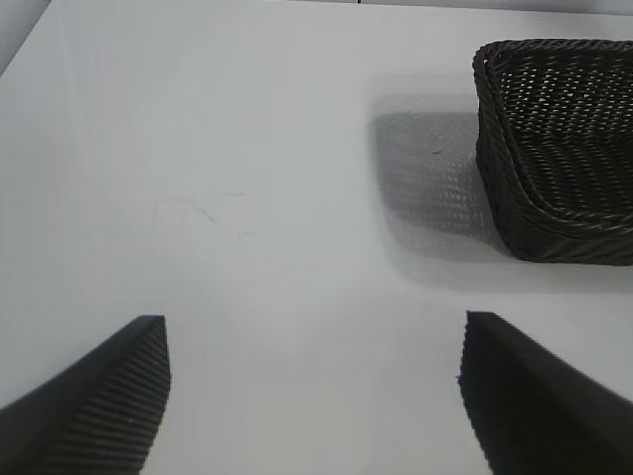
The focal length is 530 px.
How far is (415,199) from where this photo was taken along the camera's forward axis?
0.465 m

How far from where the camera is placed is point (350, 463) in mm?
327

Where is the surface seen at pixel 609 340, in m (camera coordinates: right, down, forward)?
(0.213, 0.075, 0.387)

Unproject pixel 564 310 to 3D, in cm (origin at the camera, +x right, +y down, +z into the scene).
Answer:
(18.8, 5.5, 40.1)

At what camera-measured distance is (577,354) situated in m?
0.379

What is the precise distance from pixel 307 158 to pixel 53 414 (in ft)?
1.392

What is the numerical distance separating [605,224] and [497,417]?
0.284 m

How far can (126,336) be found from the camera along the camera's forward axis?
0.104 meters

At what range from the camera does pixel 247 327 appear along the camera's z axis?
0.380 metres

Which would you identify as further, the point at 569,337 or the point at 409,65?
the point at 409,65

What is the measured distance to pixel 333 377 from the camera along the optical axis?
360mm

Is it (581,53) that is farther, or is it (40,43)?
(40,43)

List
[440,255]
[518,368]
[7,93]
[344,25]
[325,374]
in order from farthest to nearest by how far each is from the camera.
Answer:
[344,25]
[7,93]
[440,255]
[325,374]
[518,368]

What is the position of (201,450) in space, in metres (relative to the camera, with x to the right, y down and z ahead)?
(-0.071, 0.130, 0.328)

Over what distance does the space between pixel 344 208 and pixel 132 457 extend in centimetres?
36.3

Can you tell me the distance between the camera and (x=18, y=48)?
0.590 meters

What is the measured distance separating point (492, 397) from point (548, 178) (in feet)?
1.320

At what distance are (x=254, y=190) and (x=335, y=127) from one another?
0.375 ft

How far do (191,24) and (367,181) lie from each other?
305mm

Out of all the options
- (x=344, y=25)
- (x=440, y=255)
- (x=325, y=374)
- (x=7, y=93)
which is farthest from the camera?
(x=344, y=25)

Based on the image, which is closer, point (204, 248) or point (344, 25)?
point (204, 248)

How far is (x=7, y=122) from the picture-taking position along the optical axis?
49.4 centimetres

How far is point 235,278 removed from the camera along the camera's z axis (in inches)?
15.90
